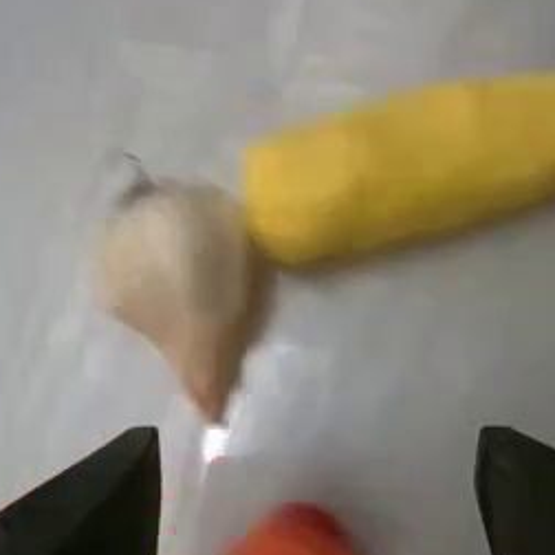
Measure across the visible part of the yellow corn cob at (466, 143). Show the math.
Physical size ~ 3.7 cm
Edges: (451, 81), (486, 220)
Size in the image = sqrt((486 - 451)**2 + (220 - 81)**2) = 143 px
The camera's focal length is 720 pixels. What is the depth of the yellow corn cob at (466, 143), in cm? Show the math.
Distance from the camera = focal length * physical size / size in the image = 720 * 3.7 / 143 = 18.6 cm
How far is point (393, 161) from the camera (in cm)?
17.9
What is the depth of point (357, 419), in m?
0.208
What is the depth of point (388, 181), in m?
0.179
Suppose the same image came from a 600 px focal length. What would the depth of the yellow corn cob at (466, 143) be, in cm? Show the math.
Distance from the camera = focal length * physical size / size in the image = 600 * 3.7 / 143 = 15.5 cm
